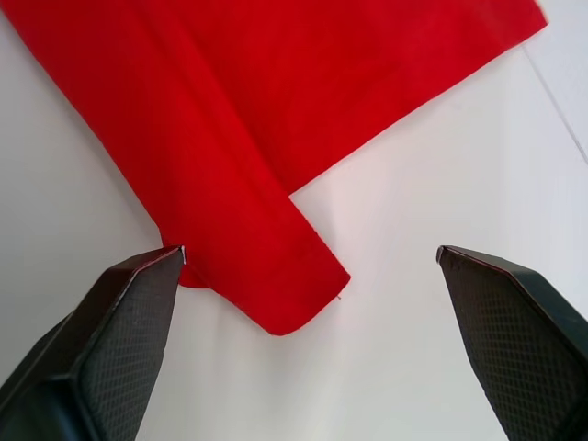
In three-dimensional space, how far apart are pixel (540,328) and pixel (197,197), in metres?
Approx. 0.090 metres
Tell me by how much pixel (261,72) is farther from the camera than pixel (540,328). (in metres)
Approx. 0.067 metres
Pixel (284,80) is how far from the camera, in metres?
Approx. 0.131 metres
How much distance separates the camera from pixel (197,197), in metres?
Approx. 0.110 metres
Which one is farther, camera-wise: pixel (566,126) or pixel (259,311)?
Pixel (566,126)
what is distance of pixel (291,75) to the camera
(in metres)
Approx. 0.132 metres
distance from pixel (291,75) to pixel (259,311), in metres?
Approx. 0.085 metres
